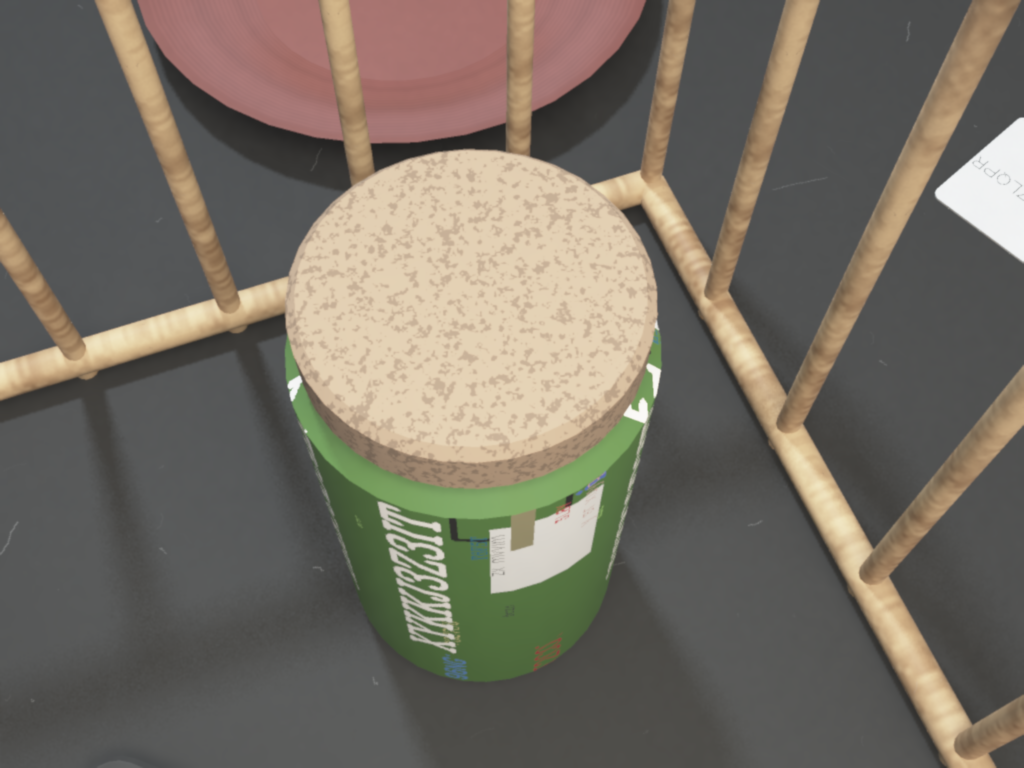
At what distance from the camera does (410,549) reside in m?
0.23

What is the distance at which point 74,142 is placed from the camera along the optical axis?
0.41 m

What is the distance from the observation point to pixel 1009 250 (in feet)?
1.27

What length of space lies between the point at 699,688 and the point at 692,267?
0.13 metres

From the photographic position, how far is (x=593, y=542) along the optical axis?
0.806 feet

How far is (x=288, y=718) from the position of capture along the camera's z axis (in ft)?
1.02

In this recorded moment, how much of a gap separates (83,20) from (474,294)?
0.998 ft

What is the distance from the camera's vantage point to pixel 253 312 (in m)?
0.36

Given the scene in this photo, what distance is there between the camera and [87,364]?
0.35m

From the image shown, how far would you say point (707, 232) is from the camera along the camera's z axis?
391mm

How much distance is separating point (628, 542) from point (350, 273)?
0.517 ft

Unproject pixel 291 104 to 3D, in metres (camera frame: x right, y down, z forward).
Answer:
(-0.077, -0.097, 0.397)

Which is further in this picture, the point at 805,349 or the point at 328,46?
the point at 805,349

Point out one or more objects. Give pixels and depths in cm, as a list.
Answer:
- jar (475, 400): 19.6 cm

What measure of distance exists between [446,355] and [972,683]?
202 millimetres

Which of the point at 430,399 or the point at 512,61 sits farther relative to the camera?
the point at 512,61

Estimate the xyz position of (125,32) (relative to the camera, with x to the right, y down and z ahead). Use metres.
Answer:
(-0.087, -0.079, 0.256)

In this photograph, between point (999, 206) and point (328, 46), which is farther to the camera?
point (999, 206)
